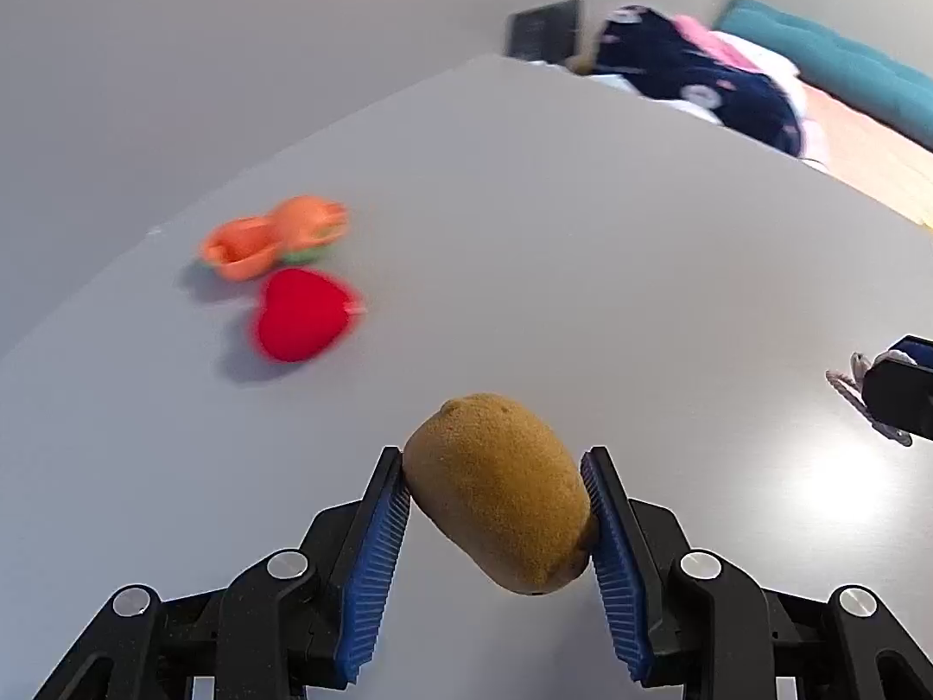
Prompt: the brown kiwi-like fruit how wide
A rough figure will do. Tell me briefly.
Response: That'd be about 28 mm.

Prompt: Report the longest visible dimension of the brown kiwi-like fruit. A rough figure will do. Tell me briefly.
Response: About 41 mm.

